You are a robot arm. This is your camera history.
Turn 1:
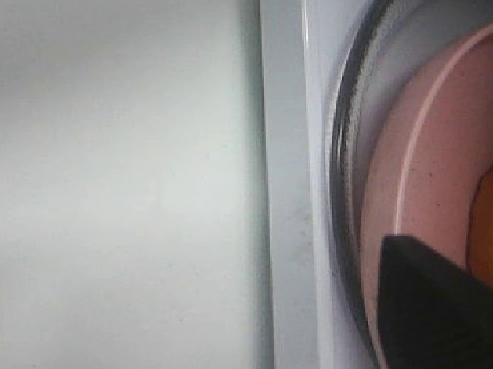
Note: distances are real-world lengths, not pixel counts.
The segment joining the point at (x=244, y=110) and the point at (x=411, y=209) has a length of eight centimetres.
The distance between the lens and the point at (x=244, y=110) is thirty-one centimetres.
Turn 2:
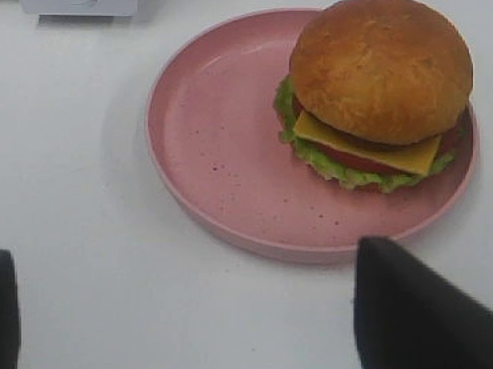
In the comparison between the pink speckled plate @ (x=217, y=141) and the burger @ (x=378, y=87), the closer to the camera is the burger.
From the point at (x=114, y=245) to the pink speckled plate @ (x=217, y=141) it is ten centimetres.
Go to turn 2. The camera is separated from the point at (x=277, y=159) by forty-five centimetres.
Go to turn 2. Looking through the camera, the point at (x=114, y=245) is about forty-one centimetres away.
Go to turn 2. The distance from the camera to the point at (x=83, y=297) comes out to thirty-nine centimetres.
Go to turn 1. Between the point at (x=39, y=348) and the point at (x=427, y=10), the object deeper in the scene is the point at (x=427, y=10).
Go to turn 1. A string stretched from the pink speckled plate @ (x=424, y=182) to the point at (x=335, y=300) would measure seven centimetres.
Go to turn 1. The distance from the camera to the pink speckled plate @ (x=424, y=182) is thirty centimetres.
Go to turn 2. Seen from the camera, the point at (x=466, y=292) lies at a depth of forty-one centimetres.
